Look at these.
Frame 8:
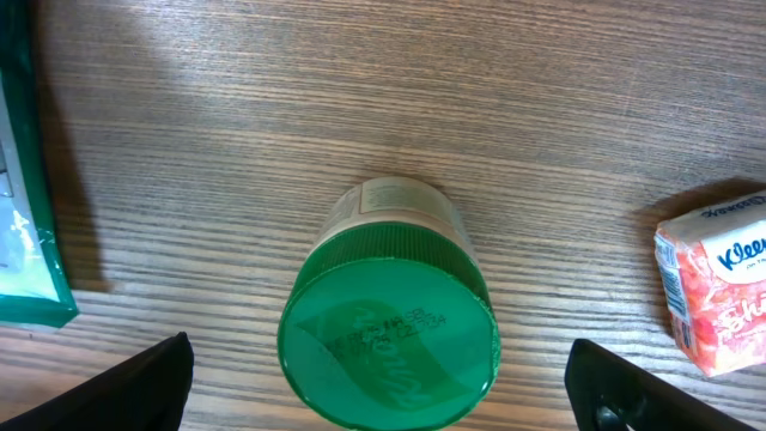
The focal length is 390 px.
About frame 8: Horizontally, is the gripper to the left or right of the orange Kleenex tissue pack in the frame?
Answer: left
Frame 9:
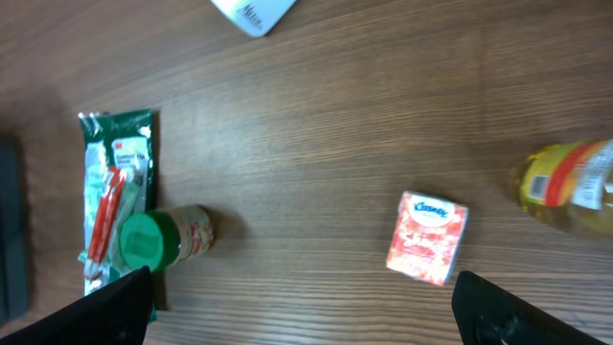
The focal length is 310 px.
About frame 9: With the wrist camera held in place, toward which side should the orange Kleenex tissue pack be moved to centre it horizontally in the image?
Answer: left
